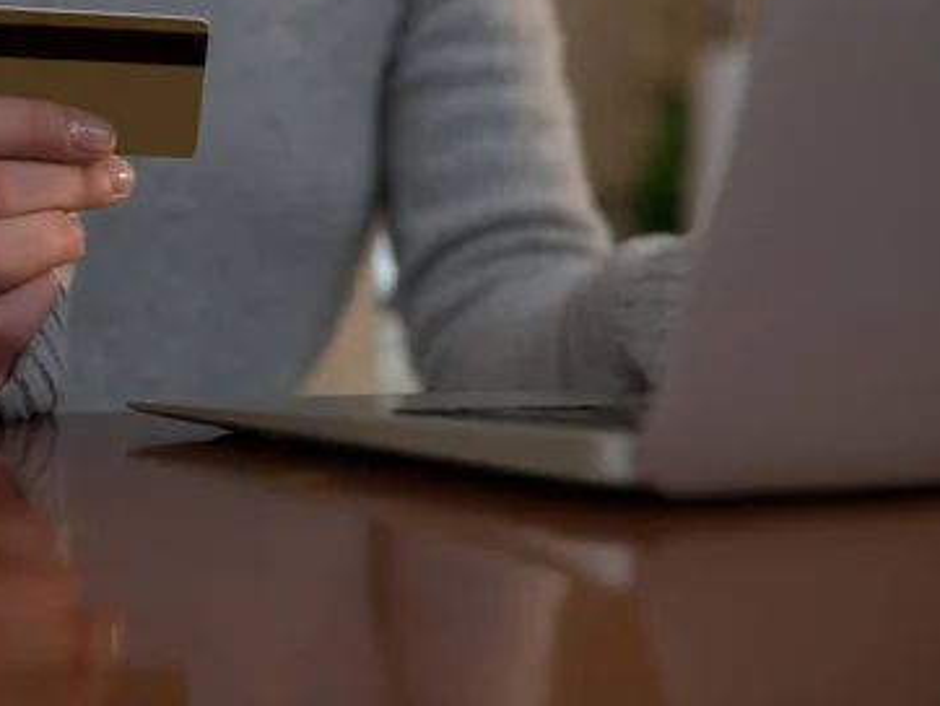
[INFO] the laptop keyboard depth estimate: 0.718 m
